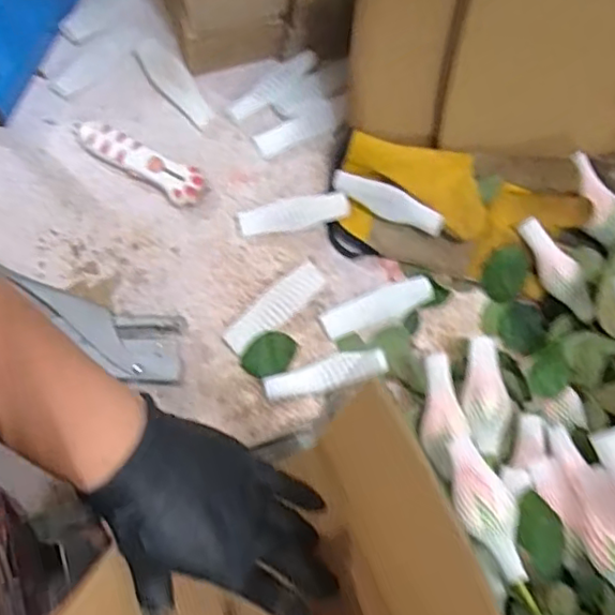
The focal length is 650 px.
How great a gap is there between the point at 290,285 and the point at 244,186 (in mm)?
97

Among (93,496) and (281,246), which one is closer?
(93,496)

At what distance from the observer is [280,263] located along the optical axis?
0.529 m

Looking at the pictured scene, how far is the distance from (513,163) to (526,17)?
11.1 cm

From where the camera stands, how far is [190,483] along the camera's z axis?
0.330 meters

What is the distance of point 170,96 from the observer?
55.4 centimetres

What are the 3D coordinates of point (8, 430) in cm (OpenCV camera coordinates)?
(-14.0, 5.7, 30.6)

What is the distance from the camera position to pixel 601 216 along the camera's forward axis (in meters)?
0.505

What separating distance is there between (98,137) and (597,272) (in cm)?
40.9

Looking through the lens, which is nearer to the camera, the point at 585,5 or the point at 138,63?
the point at 585,5

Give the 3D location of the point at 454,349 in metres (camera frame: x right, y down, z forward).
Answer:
(0.114, 0.033, 0.507)

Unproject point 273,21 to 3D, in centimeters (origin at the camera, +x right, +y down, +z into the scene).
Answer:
(-2.9, -24.3, 55.4)

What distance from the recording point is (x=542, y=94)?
0.544 metres

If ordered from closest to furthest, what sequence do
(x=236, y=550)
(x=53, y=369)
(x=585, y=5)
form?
(x=53, y=369) → (x=236, y=550) → (x=585, y=5)

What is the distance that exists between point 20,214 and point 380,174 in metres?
0.287

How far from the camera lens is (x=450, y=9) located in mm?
453

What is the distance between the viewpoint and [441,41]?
0.473 metres

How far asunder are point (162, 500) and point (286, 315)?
21.1 cm

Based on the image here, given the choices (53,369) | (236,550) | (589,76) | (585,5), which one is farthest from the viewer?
(589,76)

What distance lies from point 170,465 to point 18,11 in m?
0.439

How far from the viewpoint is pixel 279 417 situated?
0.487m

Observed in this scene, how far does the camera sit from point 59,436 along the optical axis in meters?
0.306
